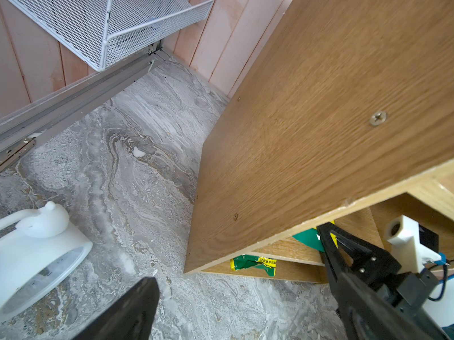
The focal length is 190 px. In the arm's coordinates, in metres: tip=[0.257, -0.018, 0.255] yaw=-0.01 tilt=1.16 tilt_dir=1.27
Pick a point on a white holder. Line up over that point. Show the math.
White holder: at (24, 250)
Going straight down, the gripper lands at: (152, 303)
Gap right in the picture ≈ -0.129 m
Gap up in the picture ≈ 0.032 m
Picture right, in the arm's axes = (cos(yaw), sin(yaw)) = (cos(-0.01), sin(-0.01)) = (1.000, -0.010)
Picture up, in the arm's axes = (-sin(yaw), cos(yaw)) = (0.010, 1.000)
Move = gap right × picture right + gap up × picture up = -0.129 × (1.000, -0.010) + 0.032 × (0.010, 1.000) = (-0.129, 0.033) m
Goal = tip + move = (0.257, -0.018) + (-0.129, 0.033) = (0.128, 0.015) m
Length of the move = √((-0.129)² + 0.033²) = 0.133 m
Lined up before the move (within 0.02 m)? 0.133 ≥ 0.02, so no
